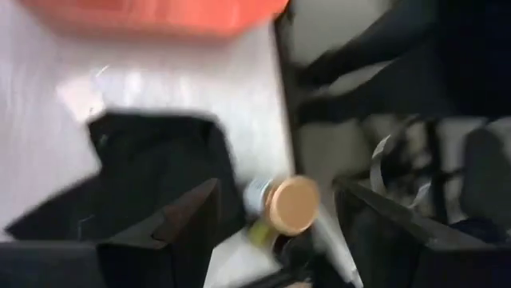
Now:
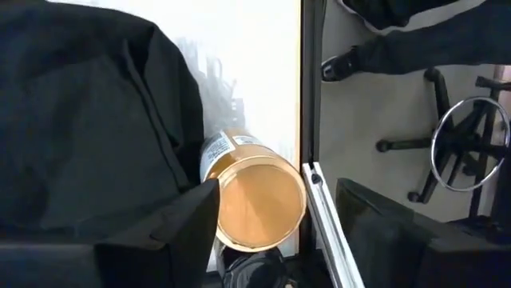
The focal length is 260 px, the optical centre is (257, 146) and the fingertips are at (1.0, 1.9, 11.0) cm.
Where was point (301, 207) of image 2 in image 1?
[318, 202]
